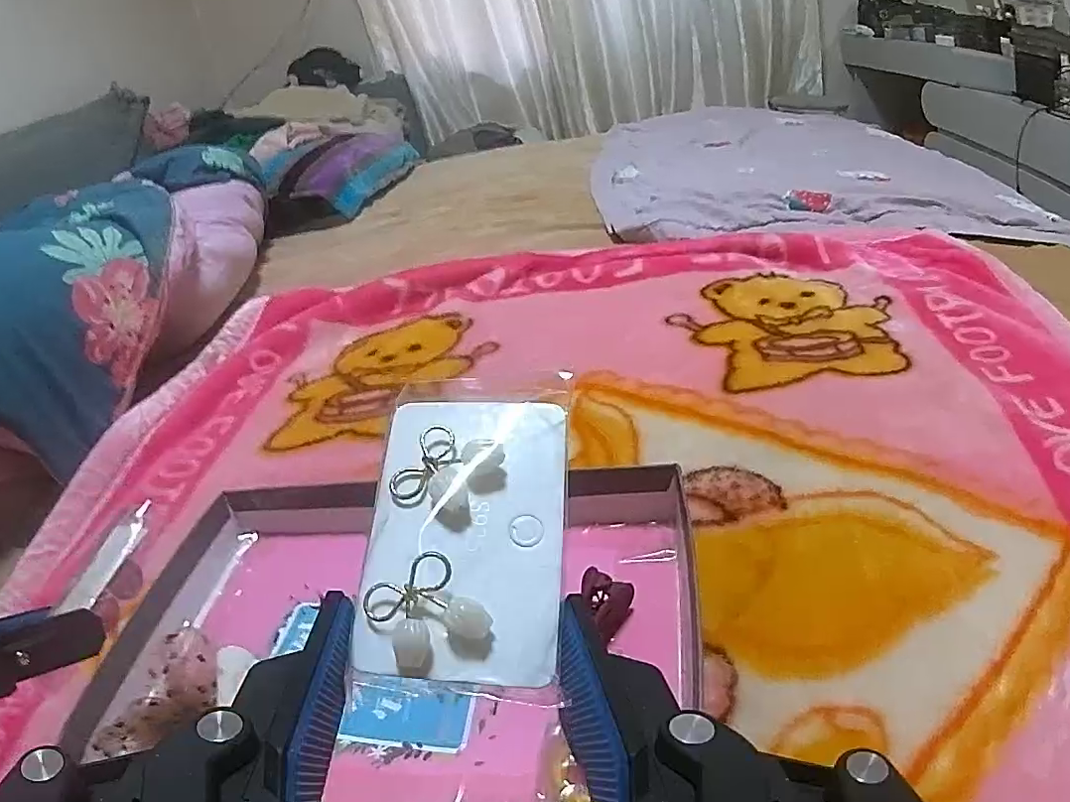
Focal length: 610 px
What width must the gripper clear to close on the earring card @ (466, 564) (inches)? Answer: 1.6 in
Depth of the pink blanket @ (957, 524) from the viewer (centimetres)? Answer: 25.3 cm
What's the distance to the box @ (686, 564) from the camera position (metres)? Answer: 0.271 m
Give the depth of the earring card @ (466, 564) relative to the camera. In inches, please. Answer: 4.7 in
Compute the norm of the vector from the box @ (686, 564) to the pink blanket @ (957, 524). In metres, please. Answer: 0.173 m
